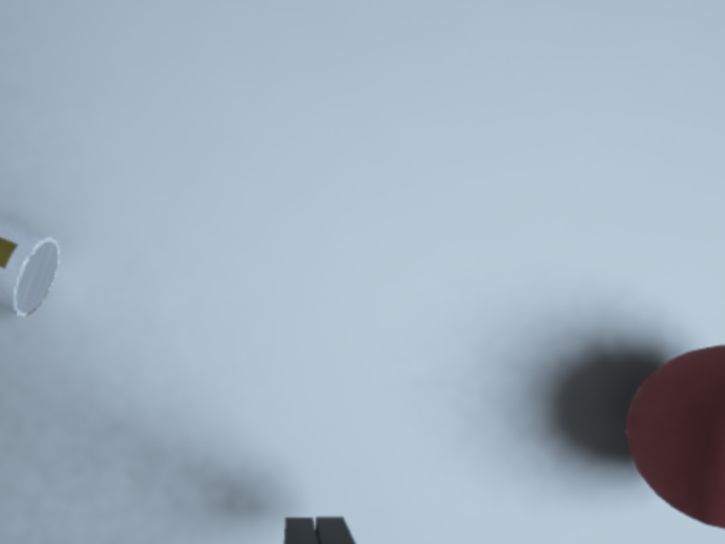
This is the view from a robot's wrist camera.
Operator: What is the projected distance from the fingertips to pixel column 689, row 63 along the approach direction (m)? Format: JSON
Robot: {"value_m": 0.013}
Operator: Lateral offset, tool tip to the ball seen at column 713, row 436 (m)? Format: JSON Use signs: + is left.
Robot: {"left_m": -0.081}
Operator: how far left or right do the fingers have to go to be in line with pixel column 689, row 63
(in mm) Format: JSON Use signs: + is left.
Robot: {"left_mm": -96}
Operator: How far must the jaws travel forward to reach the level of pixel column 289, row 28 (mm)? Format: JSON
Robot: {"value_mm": 15}
